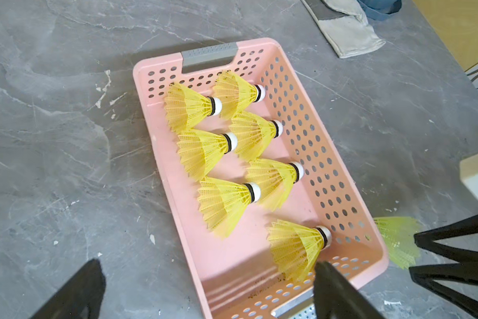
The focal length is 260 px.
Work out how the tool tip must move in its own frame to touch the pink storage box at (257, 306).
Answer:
Right: 5.8 centimeters, down: 19.8 centimeters and forward: 10.6 centimeters
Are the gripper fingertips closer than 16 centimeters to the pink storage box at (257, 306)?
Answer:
No
